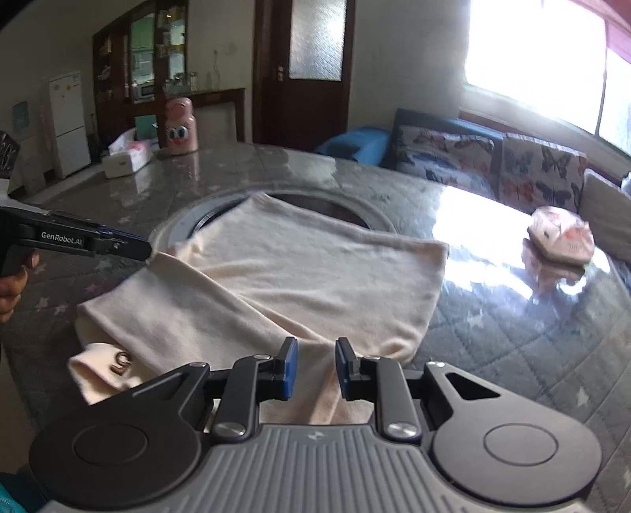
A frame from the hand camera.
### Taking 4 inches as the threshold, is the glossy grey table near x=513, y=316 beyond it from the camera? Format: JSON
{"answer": true}

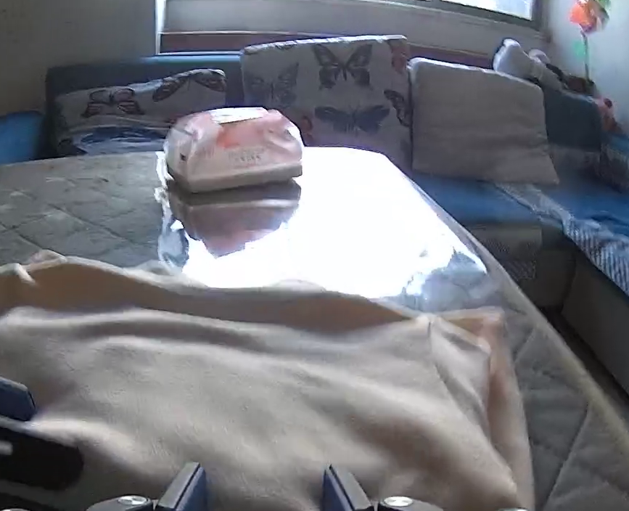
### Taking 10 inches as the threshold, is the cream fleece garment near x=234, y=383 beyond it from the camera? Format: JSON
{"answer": false}

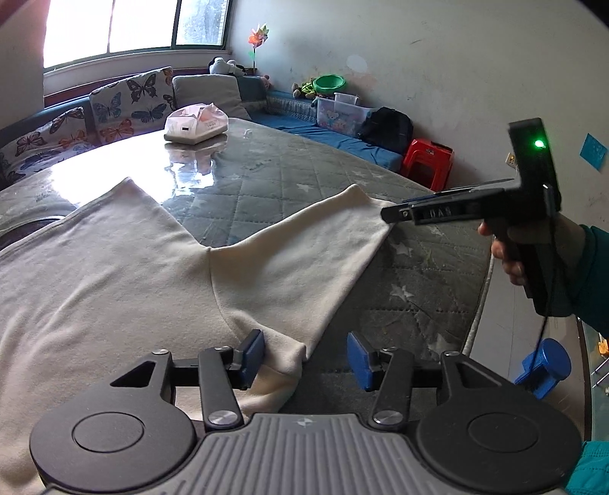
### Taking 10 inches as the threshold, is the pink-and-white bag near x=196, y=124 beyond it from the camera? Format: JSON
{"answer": true}

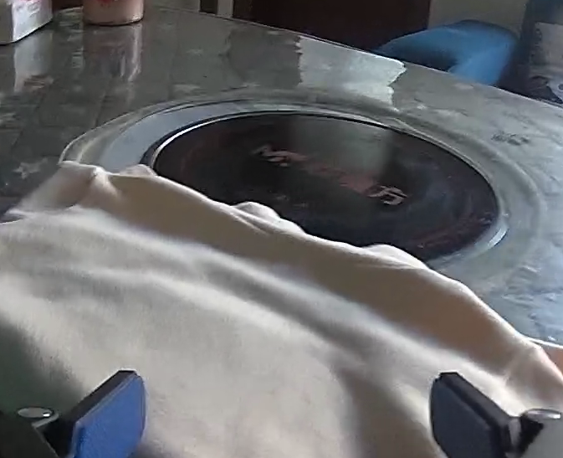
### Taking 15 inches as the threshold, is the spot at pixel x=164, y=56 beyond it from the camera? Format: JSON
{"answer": true}

